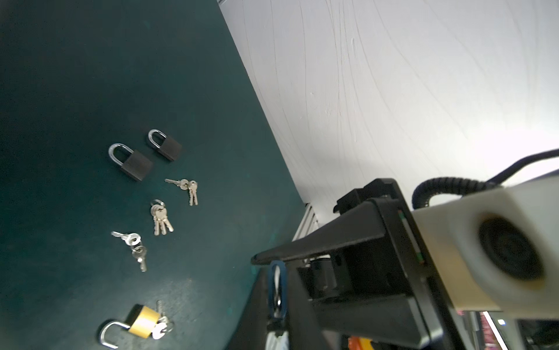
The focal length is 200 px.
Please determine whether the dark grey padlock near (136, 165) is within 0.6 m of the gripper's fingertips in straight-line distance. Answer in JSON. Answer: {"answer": true}
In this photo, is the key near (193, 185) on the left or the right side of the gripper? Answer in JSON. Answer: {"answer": "left"}
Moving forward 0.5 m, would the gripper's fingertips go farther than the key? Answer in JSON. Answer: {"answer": true}
